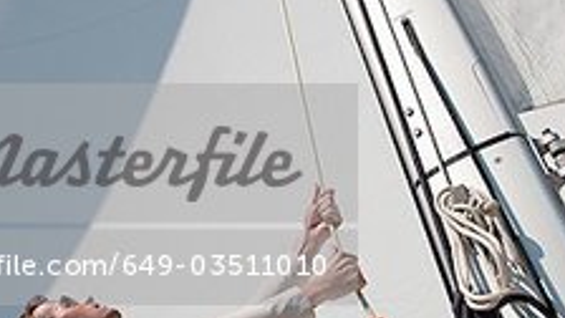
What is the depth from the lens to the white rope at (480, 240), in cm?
105.6
